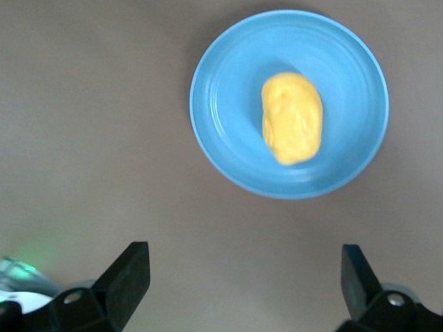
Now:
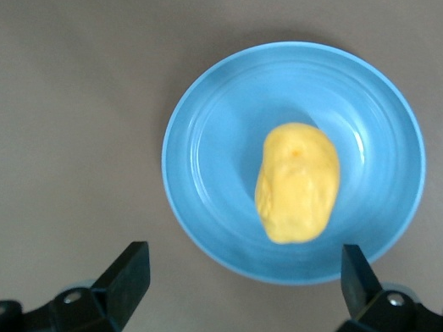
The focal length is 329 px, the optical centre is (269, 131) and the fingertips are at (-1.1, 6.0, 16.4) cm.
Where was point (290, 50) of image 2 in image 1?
[272, 18]
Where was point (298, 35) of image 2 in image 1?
[277, 4]
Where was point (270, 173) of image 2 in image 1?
[268, 112]
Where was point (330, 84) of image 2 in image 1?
[306, 39]
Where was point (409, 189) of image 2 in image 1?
[379, 110]
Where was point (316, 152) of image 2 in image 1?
[298, 90]
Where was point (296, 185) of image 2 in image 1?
[287, 117]
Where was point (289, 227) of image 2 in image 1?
[290, 150]
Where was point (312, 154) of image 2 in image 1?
[295, 93]
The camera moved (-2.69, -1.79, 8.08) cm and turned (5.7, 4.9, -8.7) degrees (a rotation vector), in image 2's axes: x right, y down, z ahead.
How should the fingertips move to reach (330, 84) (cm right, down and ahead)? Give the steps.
Same point in image 1: (306, 39)
Lens distortion: small
Corrected for the turn = (306, 39) rotated by (-5.7, -4.9, 8.7) degrees = (288, 78)
Parallax in x = 288 - 330 = -42 px
Pixels from centre = 288 - 269 = 19 px
Depth = (focal length · move right - pixels from centre · move ahead) / parallax = (329 · (-2.69) - 19 · 8.08) / (-42) = (-885.01 - 153.52) / (-42) = -1038.53 / (-42) = 24.7 cm
Right of the camera = (x - centre x) · depth / focal length = (330 - 269) · 24.7 / 329 = 4.6 cm
Down from the camera = (y - centre y) · depth / focal length = (84 - 131) · 24.7 / 329 = -3.5 cm
Offset = (right, down, depth) - fingertips = (4.6, -3.5, 24.7) - (-1.1, 6.0, 16.4) = (5.7, -9.5, 8.3) cm
Between the fingers? no
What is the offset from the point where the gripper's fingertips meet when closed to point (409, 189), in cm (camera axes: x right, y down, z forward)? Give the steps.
Same point in image 1: (379, 110)
Lens distortion: small
Corrected for the turn = (379, 110) rotated by (-5.7, -4.9, 8.7) degrees = (348, 157)
Parallax in x = 348 - 409 = -61 px
Pixels from centre = 348 - 269 = 79 px
Depth = (focal length · move right - pixels from centre · move ahead) / parallax = (329 · (-2.69) - 79 · 8.08) / (-61) = (-885.01 - 638.32) / (-61) = -1523.33 / (-61) = 25.0 cm
Right of the camera = (x - centre x) · depth / focal length = (409 - 269) · 25.0 / 329 = 10.6 cm
Down from the camera = (y - centre y) · depth / focal length = (189 - 131) · 25.0 / 329 = 4.4 cm
Offset = (right, down, depth) - fingertips = (10.6, 4.4, 25.0) - (-1.1, 6.0, 16.4) = (11.7, -1.6, 8.6) cm
Between the fingers? no
